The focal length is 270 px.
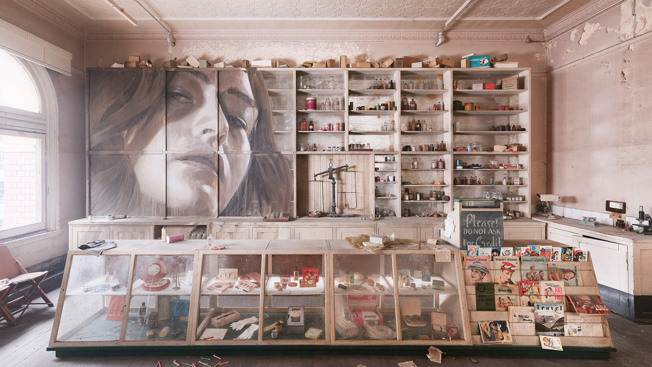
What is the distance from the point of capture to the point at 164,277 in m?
2.44

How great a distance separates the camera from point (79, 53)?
4562 mm

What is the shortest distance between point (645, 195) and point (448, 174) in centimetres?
227

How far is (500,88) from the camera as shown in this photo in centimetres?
459

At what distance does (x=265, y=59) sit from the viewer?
471 centimetres

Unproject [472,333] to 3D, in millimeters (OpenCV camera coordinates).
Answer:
(1240, 1268, 2311)

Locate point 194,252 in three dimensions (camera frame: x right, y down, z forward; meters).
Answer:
(-1.17, 0.61, 2.41)

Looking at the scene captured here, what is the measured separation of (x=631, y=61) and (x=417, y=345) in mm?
4506

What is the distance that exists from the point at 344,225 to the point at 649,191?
382cm

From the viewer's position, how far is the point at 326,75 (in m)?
4.63

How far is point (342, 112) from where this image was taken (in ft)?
15.1

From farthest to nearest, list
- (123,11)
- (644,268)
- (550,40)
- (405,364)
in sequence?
1. (550,40)
2. (123,11)
3. (644,268)
4. (405,364)

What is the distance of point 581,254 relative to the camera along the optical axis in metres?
2.36

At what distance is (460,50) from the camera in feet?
15.7

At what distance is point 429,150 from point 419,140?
30cm

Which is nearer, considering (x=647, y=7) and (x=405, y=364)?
(x=405, y=364)

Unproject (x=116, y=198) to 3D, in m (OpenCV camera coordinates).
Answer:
(-3.43, 0.25, 4.48)

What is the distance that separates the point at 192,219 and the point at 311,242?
8.56ft

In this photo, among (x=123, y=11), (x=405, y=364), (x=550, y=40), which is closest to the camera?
(x=405, y=364)

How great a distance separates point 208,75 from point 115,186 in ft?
7.81

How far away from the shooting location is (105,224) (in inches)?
160

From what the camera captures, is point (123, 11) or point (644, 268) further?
point (123, 11)

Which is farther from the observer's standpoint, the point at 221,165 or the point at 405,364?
the point at 221,165
